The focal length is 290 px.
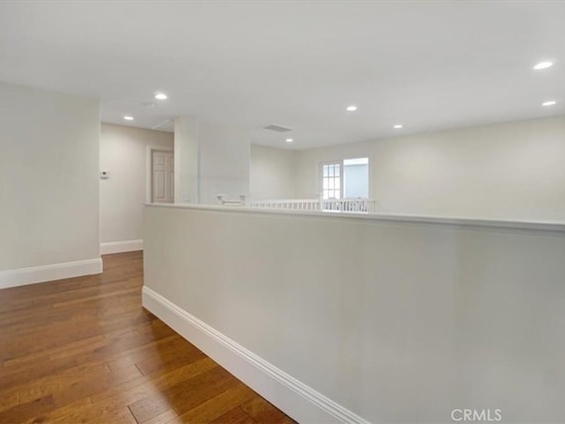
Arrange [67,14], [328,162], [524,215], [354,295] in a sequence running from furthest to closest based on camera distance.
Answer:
1. [328,162]
2. [524,215]
3. [67,14]
4. [354,295]

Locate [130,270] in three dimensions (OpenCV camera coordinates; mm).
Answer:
(-2300, 884, 4238)

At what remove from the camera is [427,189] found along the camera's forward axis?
6.23 metres

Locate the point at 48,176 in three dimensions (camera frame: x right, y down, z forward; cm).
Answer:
(-302, -46, 358)

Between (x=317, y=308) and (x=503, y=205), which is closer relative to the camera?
(x=317, y=308)

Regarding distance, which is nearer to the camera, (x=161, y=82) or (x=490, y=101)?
(x=161, y=82)

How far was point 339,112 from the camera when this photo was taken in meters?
4.76

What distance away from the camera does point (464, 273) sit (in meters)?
0.98

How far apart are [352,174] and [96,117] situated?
821 centimetres

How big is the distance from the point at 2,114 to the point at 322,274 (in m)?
4.24

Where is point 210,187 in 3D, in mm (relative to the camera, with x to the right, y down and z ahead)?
(-1412, -488, 5583)

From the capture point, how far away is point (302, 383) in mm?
1467

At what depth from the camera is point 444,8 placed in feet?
6.89

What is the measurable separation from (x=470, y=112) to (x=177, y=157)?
4819 millimetres

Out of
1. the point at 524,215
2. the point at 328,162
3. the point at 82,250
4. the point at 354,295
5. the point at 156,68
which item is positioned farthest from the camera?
the point at 328,162

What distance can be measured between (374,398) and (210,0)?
2.52m

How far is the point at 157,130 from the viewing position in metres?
5.91

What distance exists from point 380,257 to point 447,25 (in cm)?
218

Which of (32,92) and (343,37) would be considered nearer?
(343,37)

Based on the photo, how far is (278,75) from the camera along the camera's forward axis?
129 inches

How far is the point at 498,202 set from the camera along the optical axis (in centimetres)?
537

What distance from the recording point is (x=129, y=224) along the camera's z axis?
5643 millimetres

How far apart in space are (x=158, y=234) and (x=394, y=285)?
2210 millimetres
